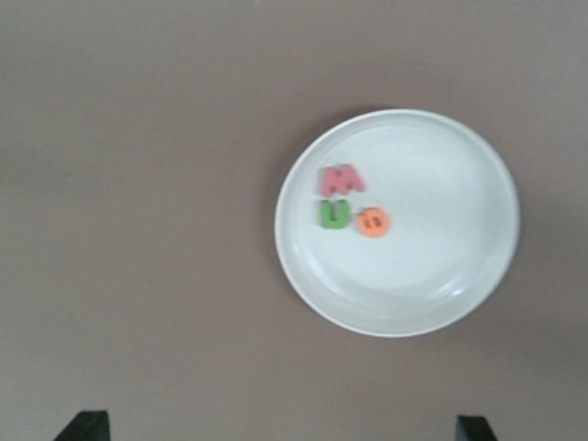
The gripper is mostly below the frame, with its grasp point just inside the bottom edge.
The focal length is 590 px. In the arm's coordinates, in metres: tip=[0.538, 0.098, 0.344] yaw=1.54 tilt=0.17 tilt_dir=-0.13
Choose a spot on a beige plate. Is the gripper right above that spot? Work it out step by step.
Beige plate: at (444, 281)
Going straight down, the gripper lands at: (315, 173)
Gap right in the image ≈ 0.112 m
Gap up in the image ≈ -0.098 m
Image right, in the arm's axes = (cos(yaw), sin(yaw)) = (cos(1.54), sin(1.54)) = (0.031, 1.000)
Image up, in the arm's axes = (-sin(yaw), cos(yaw)) = (-1.000, 0.031)
Move = gap right × image right + gap up × image up = 0.112 × (0.031, 1.000) + (-0.098) × (-1.000, 0.031) = (0.101, 0.109) m
Target = tip + move = (0.538, 0.098) + (0.101, 0.109) = (0.639, 0.207) m
Distance to move = √(0.101² + 0.109²) = 0.149 m
Lined up (within 0.02 m)? 0.149 ≥ 0.02, so no
